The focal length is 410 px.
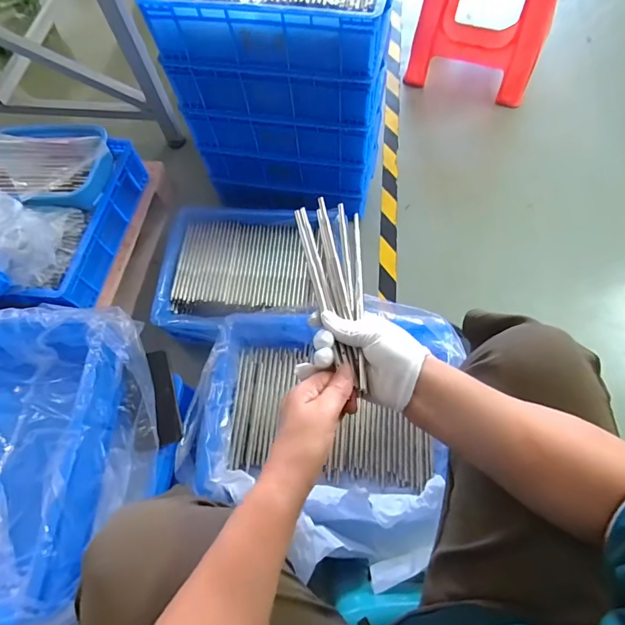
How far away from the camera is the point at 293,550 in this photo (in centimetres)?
58.7

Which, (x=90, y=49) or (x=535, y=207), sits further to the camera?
(x=90, y=49)

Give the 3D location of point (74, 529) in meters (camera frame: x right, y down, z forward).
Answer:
(-0.322, 0.294, 0.575)

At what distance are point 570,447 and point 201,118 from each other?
868mm

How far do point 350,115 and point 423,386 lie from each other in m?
0.610

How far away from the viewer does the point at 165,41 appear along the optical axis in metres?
0.722

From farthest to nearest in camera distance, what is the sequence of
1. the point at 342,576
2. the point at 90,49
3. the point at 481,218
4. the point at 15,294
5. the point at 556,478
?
the point at 90,49 → the point at 481,218 → the point at 15,294 → the point at 342,576 → the point at 556,478

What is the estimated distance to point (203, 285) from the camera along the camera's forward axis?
0.972 meters

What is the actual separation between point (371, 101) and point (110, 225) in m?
0.615

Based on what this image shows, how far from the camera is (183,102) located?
835 mm

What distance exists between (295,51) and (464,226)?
2.610ft

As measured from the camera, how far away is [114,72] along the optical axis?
1.680 m

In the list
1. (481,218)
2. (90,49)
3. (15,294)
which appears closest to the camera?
(15,294)

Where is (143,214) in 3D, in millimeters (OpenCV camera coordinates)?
(-418, -242, 1021)

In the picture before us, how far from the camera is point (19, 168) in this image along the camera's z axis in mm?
853

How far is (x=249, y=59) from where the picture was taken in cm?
73.4

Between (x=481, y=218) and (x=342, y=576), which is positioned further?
(x=481, y=218)

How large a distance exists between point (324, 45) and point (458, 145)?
0.743 m

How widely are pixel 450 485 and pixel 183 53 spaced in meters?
0.833

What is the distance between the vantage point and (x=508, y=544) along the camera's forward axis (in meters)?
0.404

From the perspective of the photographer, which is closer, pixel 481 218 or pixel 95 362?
pixel 95 362

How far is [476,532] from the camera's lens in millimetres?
434

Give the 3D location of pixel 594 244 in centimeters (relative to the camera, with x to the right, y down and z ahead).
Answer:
(70.8, -17.2, 101.2)
